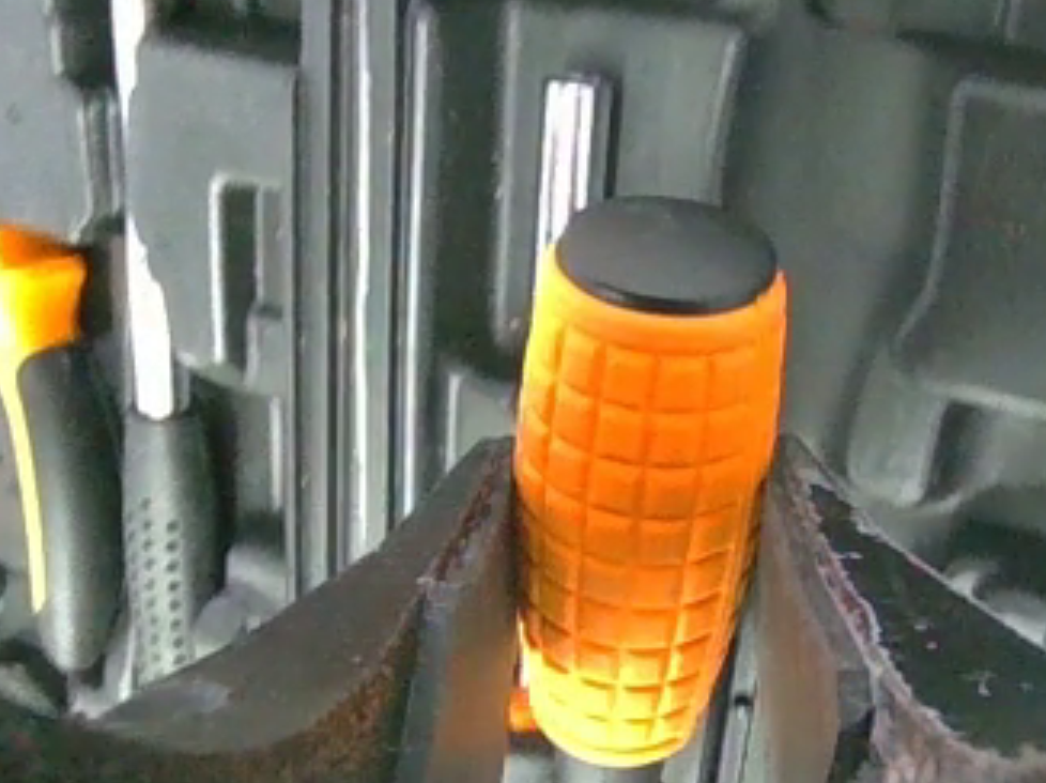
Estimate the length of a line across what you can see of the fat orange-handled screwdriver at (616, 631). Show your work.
Physical size ~ 2.2 cm
Endpoints: (524, 624), (729, 641)
Apparent size = sqrt((729 - 524)**2 + (641 - 624)**2) = 206 px
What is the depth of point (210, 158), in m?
0.20
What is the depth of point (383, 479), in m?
0.13
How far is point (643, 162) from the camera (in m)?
0.18
